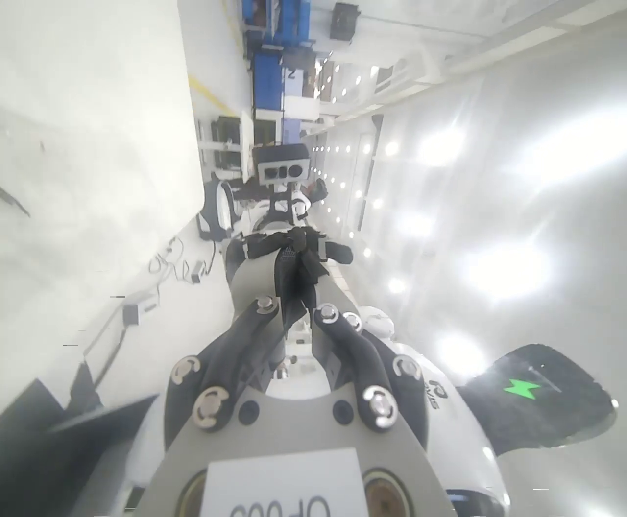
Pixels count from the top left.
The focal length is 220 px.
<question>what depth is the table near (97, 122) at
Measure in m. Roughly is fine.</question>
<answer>I'd estimate 0.31 m.</answer>
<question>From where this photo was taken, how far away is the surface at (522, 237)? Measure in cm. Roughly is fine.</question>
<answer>Looks like 305 cm.</answer>
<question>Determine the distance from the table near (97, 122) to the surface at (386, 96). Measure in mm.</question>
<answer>Somewhere around 6723 mm.</answer>
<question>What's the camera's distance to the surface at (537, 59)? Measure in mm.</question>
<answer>2966 mm from the camera.</answer>
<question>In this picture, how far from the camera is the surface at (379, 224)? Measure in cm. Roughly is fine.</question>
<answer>It's about 600 cm away.</answer>
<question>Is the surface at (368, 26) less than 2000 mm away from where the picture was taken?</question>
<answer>No.</answer>
